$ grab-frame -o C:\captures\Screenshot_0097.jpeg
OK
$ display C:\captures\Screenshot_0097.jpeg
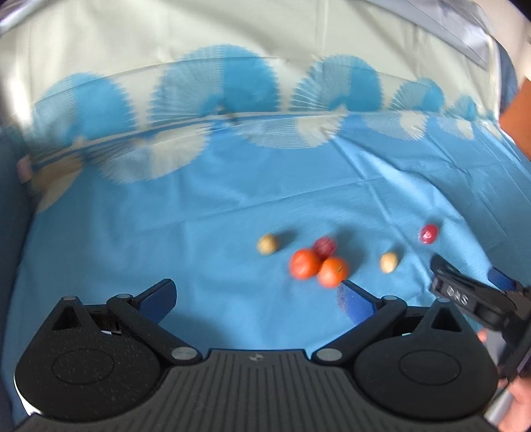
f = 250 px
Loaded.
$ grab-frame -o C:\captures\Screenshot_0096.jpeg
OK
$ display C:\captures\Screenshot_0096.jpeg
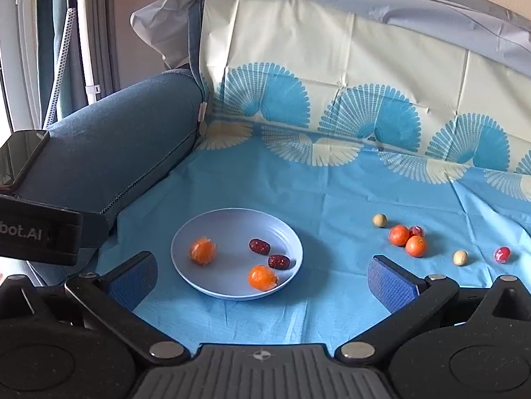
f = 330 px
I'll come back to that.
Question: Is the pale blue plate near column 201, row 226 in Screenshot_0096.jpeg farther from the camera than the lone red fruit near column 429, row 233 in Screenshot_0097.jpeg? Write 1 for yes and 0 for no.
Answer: 1

